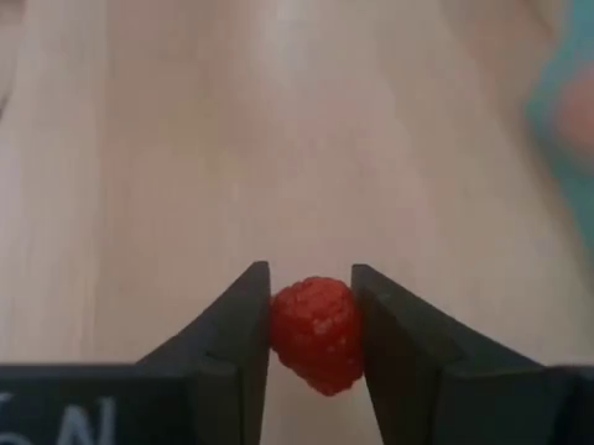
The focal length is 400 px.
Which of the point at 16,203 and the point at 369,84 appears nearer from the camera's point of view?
the point at 16,203

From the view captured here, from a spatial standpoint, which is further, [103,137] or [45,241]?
[103,137]

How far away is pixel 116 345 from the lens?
0.143 metres

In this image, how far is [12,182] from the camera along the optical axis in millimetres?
172

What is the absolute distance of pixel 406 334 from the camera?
0.235ft

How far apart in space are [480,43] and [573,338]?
0.154 m

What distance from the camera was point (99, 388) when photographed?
3.3cm

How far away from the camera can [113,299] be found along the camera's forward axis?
0.493 ft

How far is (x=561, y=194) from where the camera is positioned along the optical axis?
0.582ft

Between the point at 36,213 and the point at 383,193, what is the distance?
0.490 feet

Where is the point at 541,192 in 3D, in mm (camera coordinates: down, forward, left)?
(-13, 178, -106)

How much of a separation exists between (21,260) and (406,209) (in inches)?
6.30

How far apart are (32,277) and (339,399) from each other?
0.415 feet

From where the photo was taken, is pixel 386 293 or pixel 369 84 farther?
pixel 369 84

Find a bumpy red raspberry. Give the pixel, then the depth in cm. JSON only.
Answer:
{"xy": [313, 333], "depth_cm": 9.4}

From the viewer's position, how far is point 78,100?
0.636 ft

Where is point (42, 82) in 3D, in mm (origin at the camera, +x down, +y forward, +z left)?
(-73, 199, 132)

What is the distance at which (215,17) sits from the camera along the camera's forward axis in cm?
22.3
